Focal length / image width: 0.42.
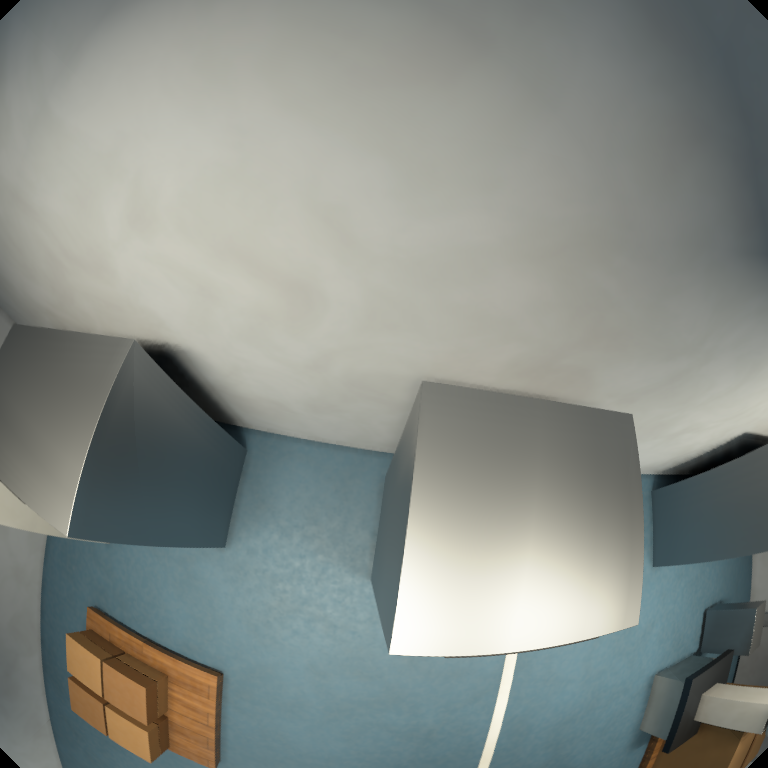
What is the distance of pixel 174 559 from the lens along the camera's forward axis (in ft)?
4.952

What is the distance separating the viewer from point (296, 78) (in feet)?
1.033

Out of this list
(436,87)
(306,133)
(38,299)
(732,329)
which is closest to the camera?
(436,87)

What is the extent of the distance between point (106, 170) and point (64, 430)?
0.761 meters

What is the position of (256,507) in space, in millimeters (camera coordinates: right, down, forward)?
(-778, 754, 1741)

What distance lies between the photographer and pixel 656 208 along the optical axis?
1.254 ft

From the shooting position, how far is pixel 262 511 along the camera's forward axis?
1734 millimetres

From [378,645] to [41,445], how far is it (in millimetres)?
1887

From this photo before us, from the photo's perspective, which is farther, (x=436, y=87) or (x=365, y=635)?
(x=365, y=635)

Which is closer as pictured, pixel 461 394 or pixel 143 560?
pixel 461 394

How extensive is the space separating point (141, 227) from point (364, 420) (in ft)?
4.011

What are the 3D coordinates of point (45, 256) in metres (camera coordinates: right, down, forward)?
(-1.254, -0.472, 0.625)

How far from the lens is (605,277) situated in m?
0.568

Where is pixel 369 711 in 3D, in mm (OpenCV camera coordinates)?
(-86, 1950, 1178)

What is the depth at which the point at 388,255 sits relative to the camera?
642 mm

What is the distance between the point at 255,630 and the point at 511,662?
5.204 ft

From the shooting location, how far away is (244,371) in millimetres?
1229

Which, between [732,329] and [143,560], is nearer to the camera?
[732,329]

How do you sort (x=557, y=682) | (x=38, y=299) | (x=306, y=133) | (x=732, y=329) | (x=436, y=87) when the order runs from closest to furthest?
(x=436, y=87) < (x=306, y=133) < (x=732, y=329) < (x=38, y=299) < (x=557, y=682)

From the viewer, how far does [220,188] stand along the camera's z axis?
0.504 m

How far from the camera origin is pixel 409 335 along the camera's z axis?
2.904 feet

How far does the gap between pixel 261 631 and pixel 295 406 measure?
1.385m

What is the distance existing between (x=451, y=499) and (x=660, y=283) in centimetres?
71.8
